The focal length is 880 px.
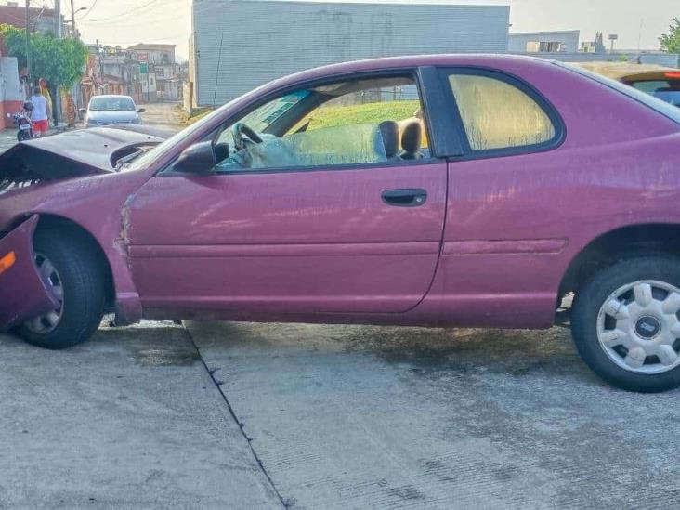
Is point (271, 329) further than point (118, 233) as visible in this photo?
Yes

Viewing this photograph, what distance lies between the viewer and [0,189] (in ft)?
17.1

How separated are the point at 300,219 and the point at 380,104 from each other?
1.63m

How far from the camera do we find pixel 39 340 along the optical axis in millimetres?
4875

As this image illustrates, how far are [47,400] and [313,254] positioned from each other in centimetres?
144

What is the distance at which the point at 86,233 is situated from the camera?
4.75 metres

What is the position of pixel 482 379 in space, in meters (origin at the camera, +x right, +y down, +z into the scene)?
(0.74, 0.65, 4.56)

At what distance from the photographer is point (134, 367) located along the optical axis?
15.3 feet

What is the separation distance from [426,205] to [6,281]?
7.68 ft

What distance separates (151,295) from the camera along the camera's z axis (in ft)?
15.1

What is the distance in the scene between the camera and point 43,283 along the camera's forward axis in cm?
469

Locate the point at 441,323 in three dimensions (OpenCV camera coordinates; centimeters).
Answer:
(52, 35, 444)

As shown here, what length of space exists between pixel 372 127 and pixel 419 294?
0.90 metres

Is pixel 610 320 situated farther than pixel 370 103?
No

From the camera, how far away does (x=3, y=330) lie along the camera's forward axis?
16.3 ft

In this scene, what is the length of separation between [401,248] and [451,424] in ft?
2.88

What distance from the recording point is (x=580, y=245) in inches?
164

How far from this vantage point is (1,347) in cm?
489

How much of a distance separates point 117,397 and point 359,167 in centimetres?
163

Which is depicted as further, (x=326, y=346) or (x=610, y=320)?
(x=326, y=346)

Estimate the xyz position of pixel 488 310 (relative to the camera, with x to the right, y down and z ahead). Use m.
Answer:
(0.73, 0.28, 4.34)
